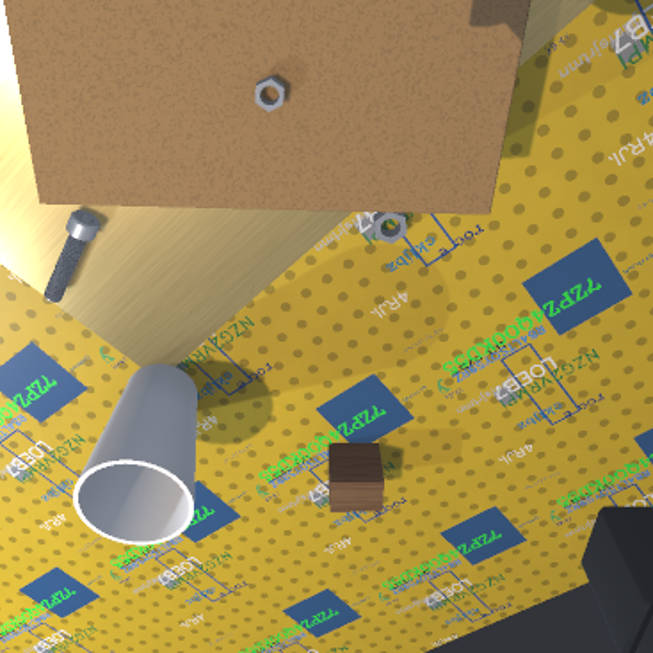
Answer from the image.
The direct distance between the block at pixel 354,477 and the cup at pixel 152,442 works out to 16.3cm.
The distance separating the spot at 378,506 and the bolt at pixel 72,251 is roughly 28.3cm.
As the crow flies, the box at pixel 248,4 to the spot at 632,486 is 47.5cm.
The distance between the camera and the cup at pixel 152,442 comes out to 42.3cm.
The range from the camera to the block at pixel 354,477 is 51.9cm.
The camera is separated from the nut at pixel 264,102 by 32.6cm.
